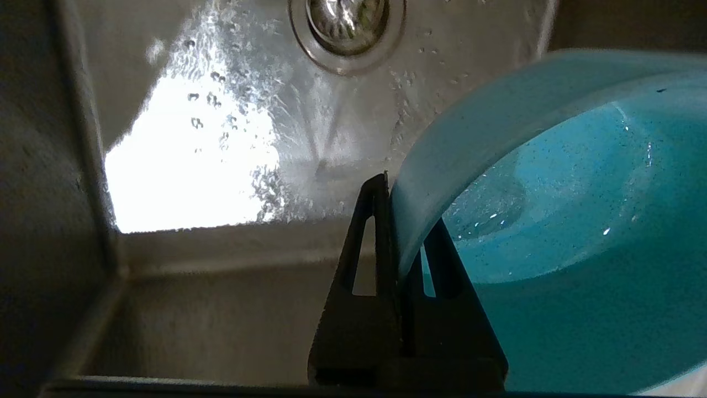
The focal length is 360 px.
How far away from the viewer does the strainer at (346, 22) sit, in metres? Around 0.358 metres.
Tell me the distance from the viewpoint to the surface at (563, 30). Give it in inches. Its depth is about 15.5 inches.
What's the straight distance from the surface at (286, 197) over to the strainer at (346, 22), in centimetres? Around 19.3 centimetres, point to point.
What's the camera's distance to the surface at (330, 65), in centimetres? Close to 36.9 centimetres.
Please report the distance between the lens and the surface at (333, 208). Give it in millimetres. Estimated at 430 millimetres.
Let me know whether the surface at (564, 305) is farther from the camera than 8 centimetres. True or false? True.
